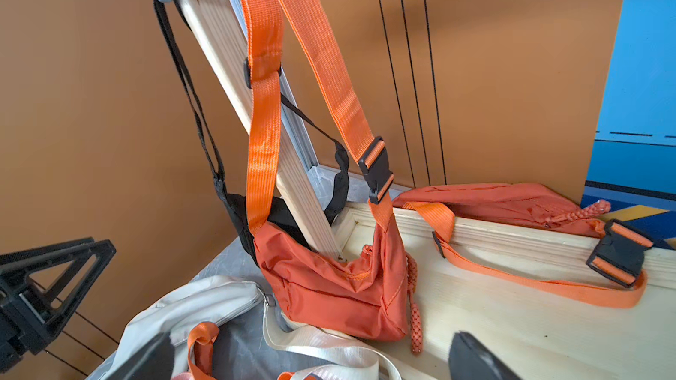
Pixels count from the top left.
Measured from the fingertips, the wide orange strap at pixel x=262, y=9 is 241 mm away.
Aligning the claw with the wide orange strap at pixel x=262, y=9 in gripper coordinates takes 44 mm to the left and 102 mm up.
